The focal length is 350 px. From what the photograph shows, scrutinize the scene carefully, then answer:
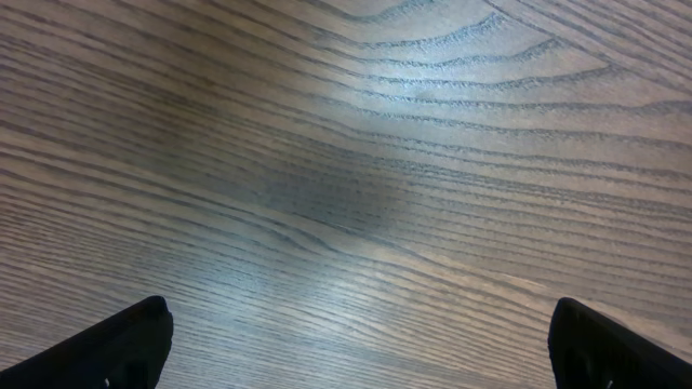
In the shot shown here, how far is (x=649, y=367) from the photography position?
0.061 meters

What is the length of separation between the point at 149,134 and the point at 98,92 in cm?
2.7

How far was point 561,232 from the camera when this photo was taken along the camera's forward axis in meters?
0.195

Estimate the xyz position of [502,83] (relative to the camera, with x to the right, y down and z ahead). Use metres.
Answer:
(0.073, -0.053, 0.165)

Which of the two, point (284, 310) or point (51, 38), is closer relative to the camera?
point (51, 38)

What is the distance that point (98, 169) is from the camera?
16.6 centimetres

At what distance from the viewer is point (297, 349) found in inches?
8.23

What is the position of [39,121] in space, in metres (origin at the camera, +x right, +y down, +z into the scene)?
(-0.139, -0.033, 0.157)

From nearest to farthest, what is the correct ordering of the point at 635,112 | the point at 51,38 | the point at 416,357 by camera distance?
the point at 51,38 → the point at 635,112 → the point at 416,357

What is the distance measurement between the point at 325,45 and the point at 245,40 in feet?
0.114

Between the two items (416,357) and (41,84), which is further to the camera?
(416,357)

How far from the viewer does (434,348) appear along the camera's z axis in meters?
0.216

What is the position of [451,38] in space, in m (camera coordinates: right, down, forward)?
(0.047, -0.071, 0.157)

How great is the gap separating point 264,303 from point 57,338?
0.118 m

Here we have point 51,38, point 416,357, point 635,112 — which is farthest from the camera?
point 416,357

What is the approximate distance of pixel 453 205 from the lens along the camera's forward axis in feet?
0.606

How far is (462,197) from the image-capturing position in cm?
18.3

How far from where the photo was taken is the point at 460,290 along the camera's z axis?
20.3 centimetres

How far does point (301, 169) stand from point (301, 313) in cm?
8.5

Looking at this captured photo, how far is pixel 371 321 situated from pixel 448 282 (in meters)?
0.050

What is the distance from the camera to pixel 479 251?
0.640ft

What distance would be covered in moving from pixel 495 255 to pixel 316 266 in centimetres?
10.1
